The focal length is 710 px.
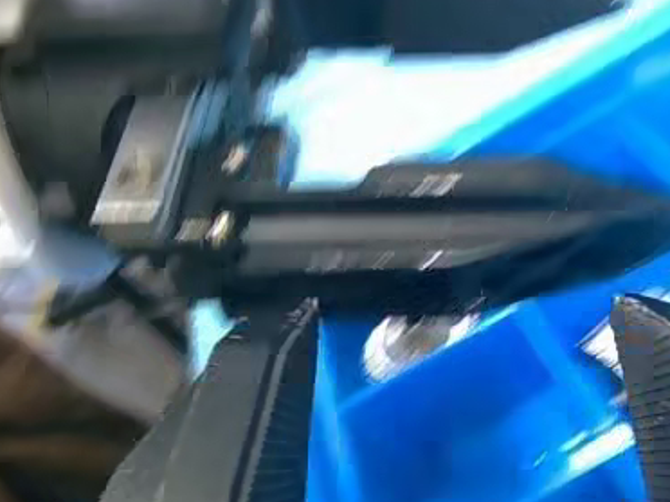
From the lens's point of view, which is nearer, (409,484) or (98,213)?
(98,213)

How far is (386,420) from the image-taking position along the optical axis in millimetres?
192

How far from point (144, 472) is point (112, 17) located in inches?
2.94

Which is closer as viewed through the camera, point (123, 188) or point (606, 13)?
point (123, 188)

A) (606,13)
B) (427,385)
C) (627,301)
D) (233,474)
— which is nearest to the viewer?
(233,474)

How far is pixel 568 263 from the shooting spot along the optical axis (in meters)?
0.103

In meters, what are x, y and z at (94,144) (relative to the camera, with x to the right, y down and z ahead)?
(-0.038, -0.017, 0.115)

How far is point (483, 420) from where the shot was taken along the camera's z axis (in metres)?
0.201

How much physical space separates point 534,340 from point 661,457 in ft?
0.319

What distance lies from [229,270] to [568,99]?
13.9 centimetres

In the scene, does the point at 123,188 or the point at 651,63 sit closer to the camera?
the point at 123,188

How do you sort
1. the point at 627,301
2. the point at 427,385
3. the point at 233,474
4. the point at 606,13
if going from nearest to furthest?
the point at 233,474 → the point at 627,301 → the point at 606,13 → the point at 427,385

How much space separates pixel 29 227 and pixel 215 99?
3.8cm

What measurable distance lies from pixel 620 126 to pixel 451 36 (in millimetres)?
94

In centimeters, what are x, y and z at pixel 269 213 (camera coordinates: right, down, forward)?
(-1.0, -0.6, 11.2)

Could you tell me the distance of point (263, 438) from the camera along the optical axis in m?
0.070

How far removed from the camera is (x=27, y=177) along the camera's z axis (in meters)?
0.121

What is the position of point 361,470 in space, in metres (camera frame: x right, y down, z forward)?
(0.007, 0.055, 0.178)

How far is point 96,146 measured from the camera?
4.53 inches

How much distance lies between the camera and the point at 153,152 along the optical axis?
0.109 meters

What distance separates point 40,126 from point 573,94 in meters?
0.151

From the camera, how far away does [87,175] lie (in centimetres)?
11.8

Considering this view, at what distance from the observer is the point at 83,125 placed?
0.375ft
